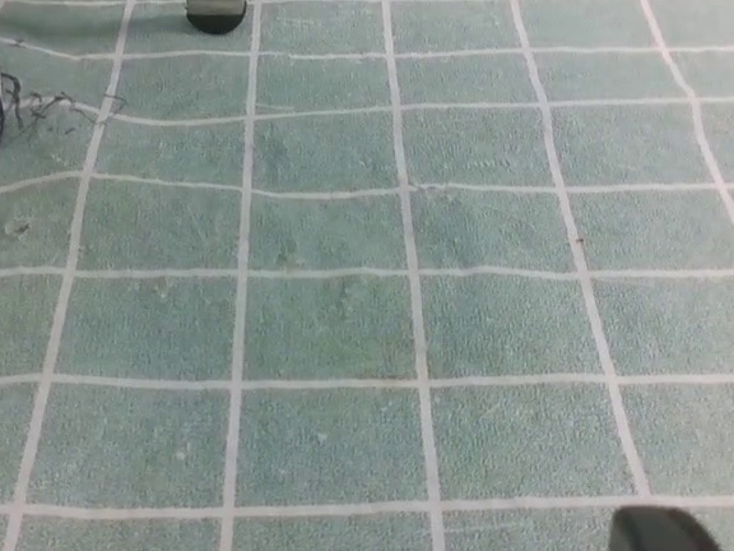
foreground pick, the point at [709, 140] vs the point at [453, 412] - the point at [453, 412]
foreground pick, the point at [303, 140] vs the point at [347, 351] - the point at [347, 351]
